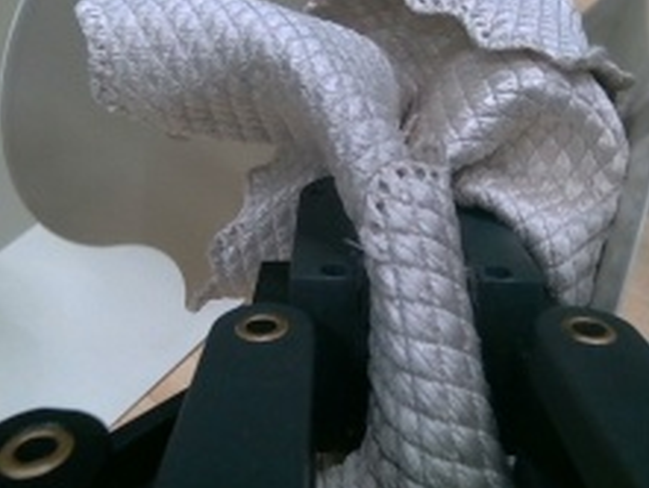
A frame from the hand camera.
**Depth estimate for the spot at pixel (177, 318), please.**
around 230 millimeters

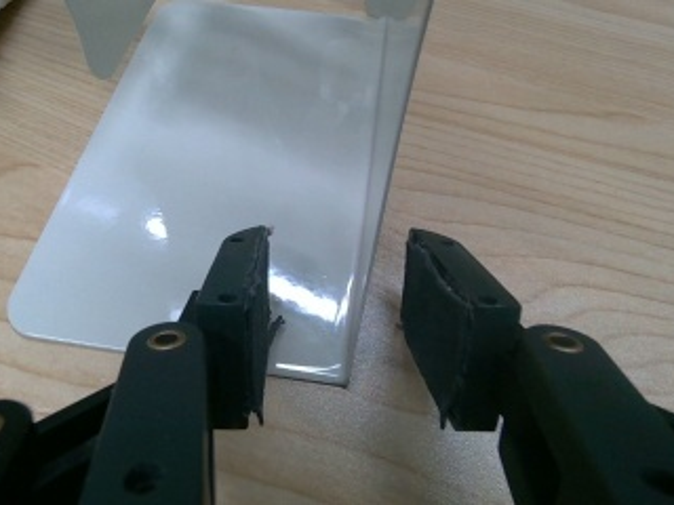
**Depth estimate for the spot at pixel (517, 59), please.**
around 163 millimeters

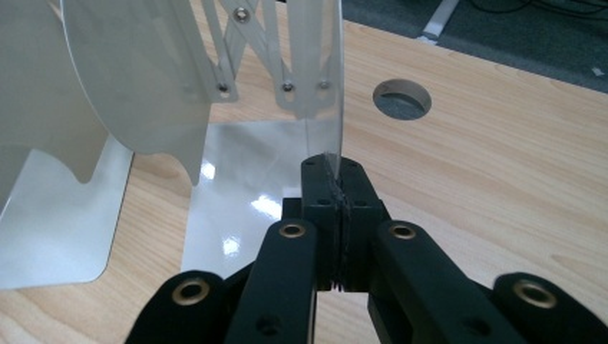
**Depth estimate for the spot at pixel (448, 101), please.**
around 266 millimeters

